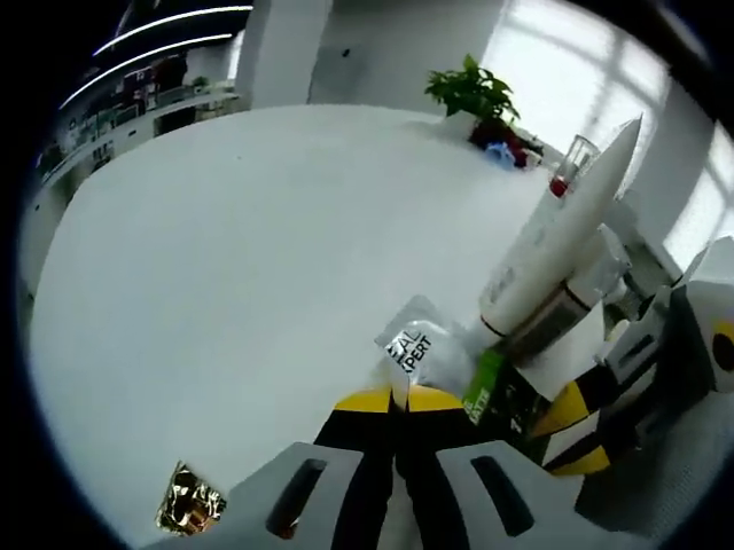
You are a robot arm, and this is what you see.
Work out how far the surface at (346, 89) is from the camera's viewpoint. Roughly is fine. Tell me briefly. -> It's 213 centimetres away.
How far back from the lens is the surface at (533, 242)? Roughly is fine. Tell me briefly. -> Close to 12 centimetres.
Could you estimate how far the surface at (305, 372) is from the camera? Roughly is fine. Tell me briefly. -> Maybe 13 centimetres.
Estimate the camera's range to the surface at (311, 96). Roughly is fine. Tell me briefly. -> Roughly 233 centimetres from the viewpoint.
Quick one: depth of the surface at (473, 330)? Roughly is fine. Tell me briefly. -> Its depth is about 17 centimetres.
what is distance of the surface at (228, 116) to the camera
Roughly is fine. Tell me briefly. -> Roughly 56 centimetres.
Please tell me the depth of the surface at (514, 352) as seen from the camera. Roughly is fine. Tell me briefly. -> About 16 centimetres.
